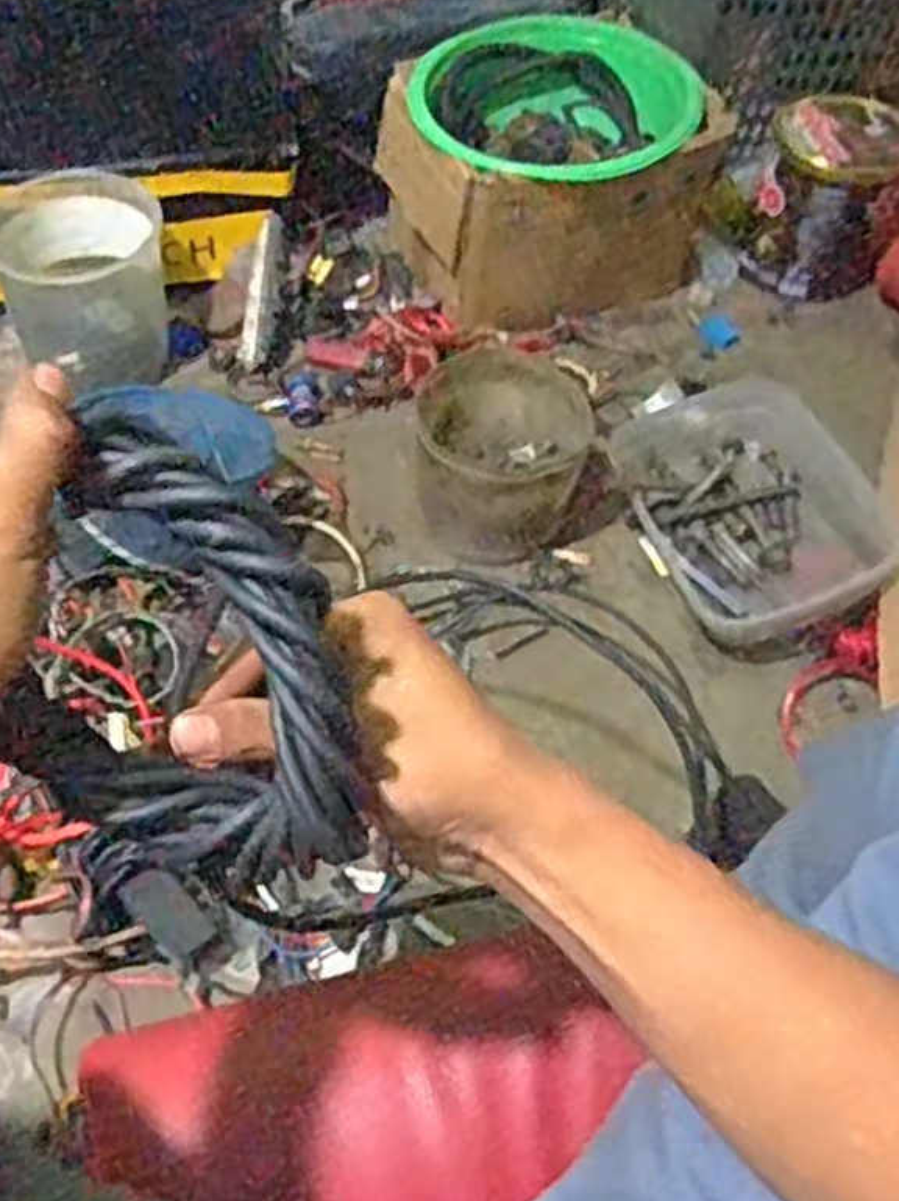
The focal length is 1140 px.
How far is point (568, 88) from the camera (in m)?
1.056
